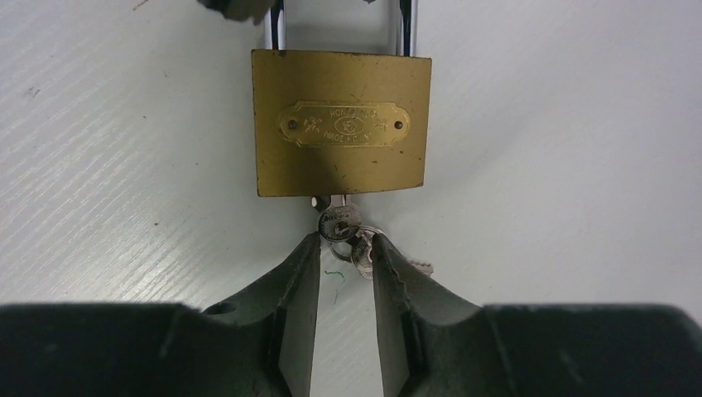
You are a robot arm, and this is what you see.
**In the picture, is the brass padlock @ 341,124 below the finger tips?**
no

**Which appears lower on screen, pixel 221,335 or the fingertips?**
pixel 221,335

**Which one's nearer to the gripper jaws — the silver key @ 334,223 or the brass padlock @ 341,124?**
silver key

